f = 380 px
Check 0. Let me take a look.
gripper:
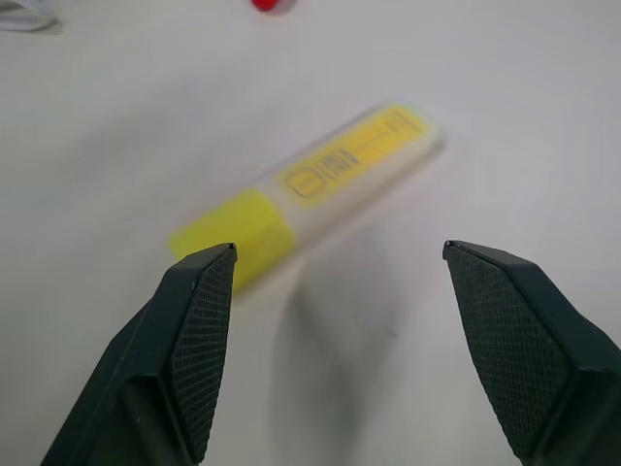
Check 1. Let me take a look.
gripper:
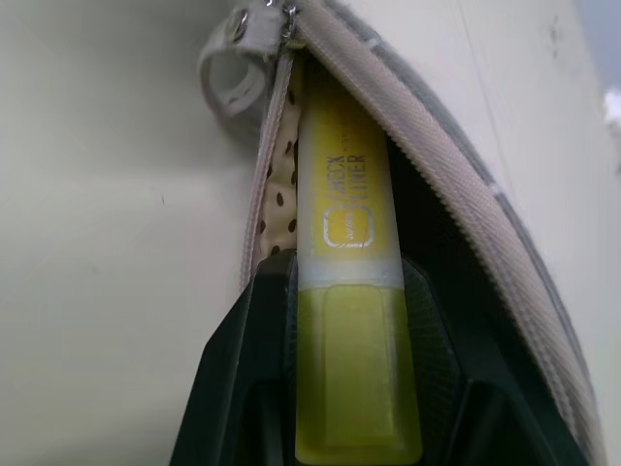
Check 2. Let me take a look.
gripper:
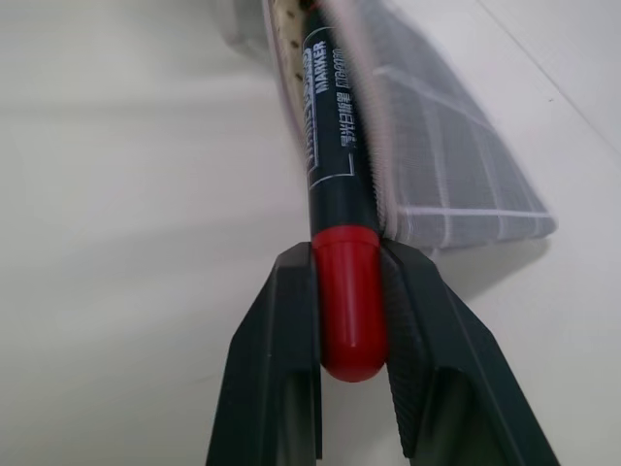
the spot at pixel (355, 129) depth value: 10 cm
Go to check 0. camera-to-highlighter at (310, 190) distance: 14 cm
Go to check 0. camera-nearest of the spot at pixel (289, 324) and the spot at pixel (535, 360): the spot at pixel (535, 360)
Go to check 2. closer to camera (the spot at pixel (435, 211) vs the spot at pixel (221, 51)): the spot at pixel (435, 211)
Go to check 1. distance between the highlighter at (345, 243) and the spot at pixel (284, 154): 3 cm
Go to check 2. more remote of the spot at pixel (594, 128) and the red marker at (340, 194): the spot at pixel (594, 128)
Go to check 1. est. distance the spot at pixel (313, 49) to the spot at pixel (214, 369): 6 cm
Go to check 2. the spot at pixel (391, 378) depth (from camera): 8 cm
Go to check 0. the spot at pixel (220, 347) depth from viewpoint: 8 cm
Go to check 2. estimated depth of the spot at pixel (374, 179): 10 cm
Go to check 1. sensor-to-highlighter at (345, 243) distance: 9 cm
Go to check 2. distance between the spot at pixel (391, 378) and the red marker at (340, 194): 4 cm
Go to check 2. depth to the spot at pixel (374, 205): 9 cm
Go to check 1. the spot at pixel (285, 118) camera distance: 10 cm
